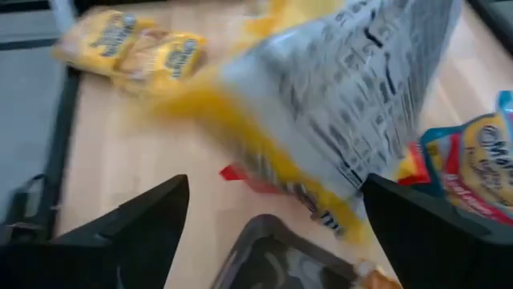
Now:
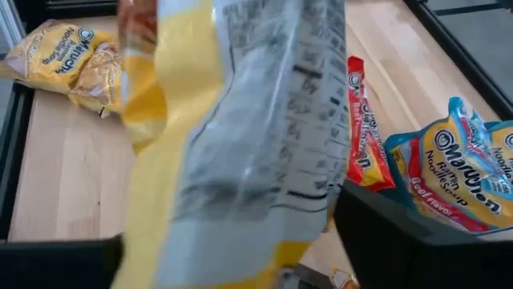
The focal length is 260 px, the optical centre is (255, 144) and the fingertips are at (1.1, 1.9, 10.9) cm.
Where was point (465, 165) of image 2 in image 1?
[510, 164]
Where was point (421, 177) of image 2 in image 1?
[459, 173]
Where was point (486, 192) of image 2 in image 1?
out of view
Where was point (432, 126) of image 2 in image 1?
[476, 121]
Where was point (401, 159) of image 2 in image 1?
[438, 154]
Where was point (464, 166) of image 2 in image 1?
[510, 165]
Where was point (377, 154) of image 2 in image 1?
[413, 148]
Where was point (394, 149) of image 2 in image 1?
[432, 144]
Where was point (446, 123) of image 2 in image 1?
[492, 118]
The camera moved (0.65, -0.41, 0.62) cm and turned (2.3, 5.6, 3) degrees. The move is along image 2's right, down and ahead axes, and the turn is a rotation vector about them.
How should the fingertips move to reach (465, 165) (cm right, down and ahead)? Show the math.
In image 1: (510, 164)
Lens distortion: small
With the camera's turn undone = (510, 164) rotated by (-2.3, -5.6, -3) degrees = (466, 161)
Disparity in y = 161 - 165 = -4 px, too small to triangulate
Estimated depth: about 24.2 cm
Right of the camera: about 19.8 cm
Down from the camera: about 2.0 cm
Offset = (right, down, depth) - fingertips = (19.8, 2.0, 24.2) - (1.1, 1.9, 10.9) = (18.7, 0.1, 13.3) cm
Is that point where the fingertips would close? no
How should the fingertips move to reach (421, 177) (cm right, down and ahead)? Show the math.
In image 1: (459, 173)
Lens distortion: small
With the camera's turn undone = (459, 173) rotated by (-2.3, -5.6, -3) degrees = (423, 172)
Disparity in y = 172 - 177 = -5 px, too small to triangulate
Estimated depth: about 27.7 cm
Right of the camera: about 17.9 cm
Down from the camera: about 3.5 cm
Offset = (right, down, depth) - fingertips = (17.9, 3.5, 27.7) - (1.1, 1.9, 10.9) = (16.8, 1.6, 16.8) cm
Is that point where the fingertips would close? no
